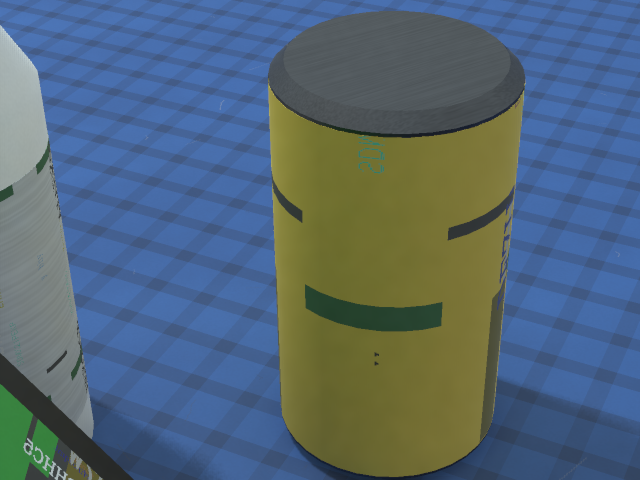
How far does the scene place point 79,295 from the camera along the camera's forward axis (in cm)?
42.7

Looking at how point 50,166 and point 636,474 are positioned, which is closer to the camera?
point 50,166

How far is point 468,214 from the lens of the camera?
0.300 metres

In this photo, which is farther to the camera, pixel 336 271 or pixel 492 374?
pixel 492 374

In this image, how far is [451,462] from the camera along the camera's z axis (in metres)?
0.349

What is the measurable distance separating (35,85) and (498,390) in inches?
6.91

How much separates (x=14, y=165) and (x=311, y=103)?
75 millimetres

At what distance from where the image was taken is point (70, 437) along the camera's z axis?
29.1 cm

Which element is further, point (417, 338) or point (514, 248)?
point (514, 248)

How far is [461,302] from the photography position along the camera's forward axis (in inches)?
12.42

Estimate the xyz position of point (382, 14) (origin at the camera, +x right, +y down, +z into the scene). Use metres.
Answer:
(0.017, -0.062, 0.328)

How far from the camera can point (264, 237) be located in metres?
0.456

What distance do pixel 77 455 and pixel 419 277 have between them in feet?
0.314

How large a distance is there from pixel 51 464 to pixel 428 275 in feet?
0.340

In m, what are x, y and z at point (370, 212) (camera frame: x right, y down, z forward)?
(0.012, -0.007, 0.295)

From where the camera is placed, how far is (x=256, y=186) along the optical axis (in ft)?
1.596

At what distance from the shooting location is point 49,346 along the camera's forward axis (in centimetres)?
32.8
